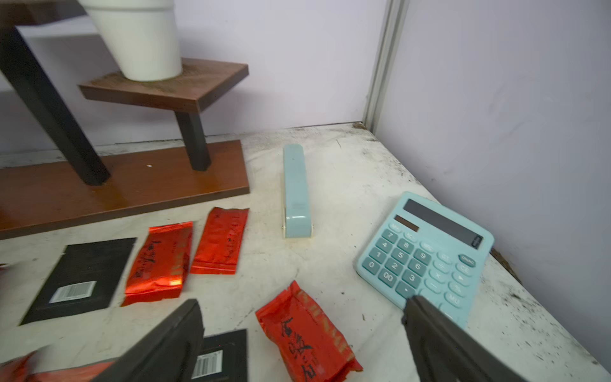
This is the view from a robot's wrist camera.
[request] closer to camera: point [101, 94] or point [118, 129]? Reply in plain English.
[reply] Point [101, 94] is nearer.
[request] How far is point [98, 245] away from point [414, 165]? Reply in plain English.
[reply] They're about 54.8 centimeters apart.
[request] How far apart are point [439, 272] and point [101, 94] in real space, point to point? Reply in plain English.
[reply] 43.9 centimeters or so.
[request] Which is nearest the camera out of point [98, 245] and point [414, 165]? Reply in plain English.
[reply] Point [98, 245] sits closer.
